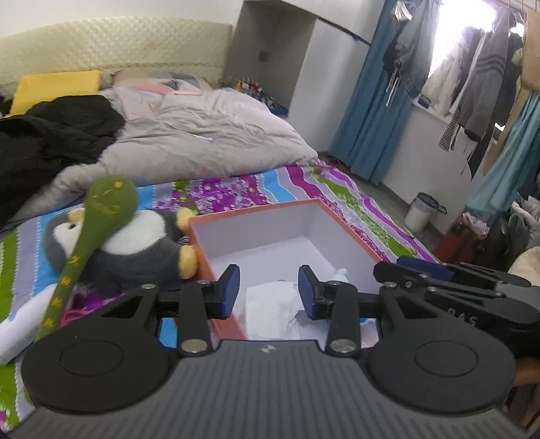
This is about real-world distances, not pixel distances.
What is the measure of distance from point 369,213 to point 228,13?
187.4 centimetres

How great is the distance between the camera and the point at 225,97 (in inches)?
48.09

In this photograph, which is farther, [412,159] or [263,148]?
[412,159]

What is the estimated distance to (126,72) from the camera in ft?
4.407

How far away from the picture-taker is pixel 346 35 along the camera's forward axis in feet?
5.561

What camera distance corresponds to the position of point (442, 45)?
3.546 feet

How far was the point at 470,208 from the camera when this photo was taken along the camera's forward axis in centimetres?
96.4

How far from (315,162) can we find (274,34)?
1.588 metres

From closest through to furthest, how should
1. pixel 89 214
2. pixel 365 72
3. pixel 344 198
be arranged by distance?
pixel 89 214
pixel 344 198
pixel 365 72

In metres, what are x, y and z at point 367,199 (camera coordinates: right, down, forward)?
(0.372, -0.052, 0.914)

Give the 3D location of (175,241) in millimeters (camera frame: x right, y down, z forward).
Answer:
(-172, 53, 437)

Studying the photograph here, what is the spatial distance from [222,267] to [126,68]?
1.677 meters

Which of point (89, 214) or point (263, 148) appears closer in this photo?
point (89, 214)

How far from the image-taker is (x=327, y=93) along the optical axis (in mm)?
2054

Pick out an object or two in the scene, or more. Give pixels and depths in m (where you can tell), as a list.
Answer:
- yellow pillow [54, 84]
- grey penguin plush [134, 250]: 0.371 m
- green plush [108, 202]: 0.369 m
- grey duvet [202, 142]: 0.743 m
- orange-rimmed box [256, 211]: 0.516 m
- pale blue mask [339, 275]

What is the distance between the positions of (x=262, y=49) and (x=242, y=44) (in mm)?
209

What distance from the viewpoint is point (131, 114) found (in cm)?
85.4

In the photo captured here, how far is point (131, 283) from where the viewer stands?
362 millimetres
